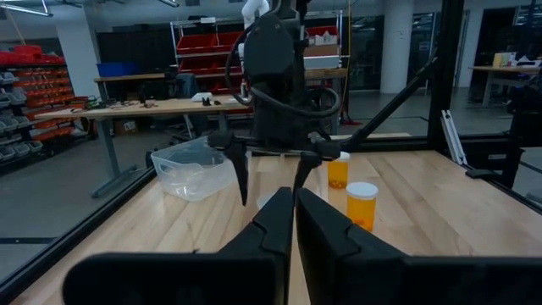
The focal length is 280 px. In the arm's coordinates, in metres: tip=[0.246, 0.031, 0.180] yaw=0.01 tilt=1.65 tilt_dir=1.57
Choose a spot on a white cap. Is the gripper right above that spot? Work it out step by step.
White cap: pixel (360, 190)
Where the gripper would land: below the picture
Error right in the picture ≈ 0.112 m
Error up in the picture ≈ 0.276 m
Picture right, in the arm's axes = (cos(yaw), sin(yaw)) = (cos(0.01), sin(0.01)) = (1.000, 0.010)
Picture up, in the arm's axes = (-sin(yaw), cos(yaw)) = (-0.010, 1.000)
Move = error right * picture right + error up * picture up = 0.112 * (1.000, 0.010) + 0.276 * (-0.010, 1.000) = (0.109, 0.277) m
Target = tip + move = (0.246, 0.031) + (0.109, 0.277) = (0.355, 0.308) m
Length of the move = sqrt(0.109^2 + 0.277^2) = 0.298 m
Lined up (within 0.02 m)? 0.298 >= 0.02, so no
